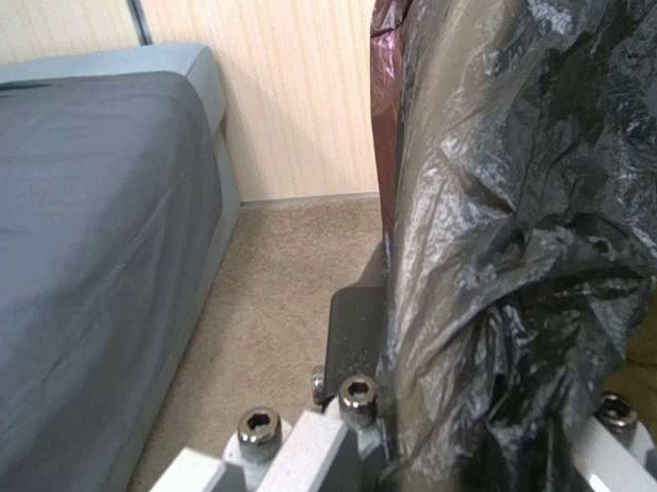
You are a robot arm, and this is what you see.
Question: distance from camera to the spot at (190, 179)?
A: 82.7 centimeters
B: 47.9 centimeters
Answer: A

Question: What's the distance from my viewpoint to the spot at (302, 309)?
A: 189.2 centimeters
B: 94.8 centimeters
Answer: B

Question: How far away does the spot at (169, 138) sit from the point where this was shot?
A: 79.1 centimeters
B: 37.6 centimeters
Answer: A

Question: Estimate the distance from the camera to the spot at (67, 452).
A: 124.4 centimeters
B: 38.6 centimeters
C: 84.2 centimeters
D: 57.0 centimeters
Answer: D

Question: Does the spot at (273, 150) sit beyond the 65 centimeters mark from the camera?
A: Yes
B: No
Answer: A

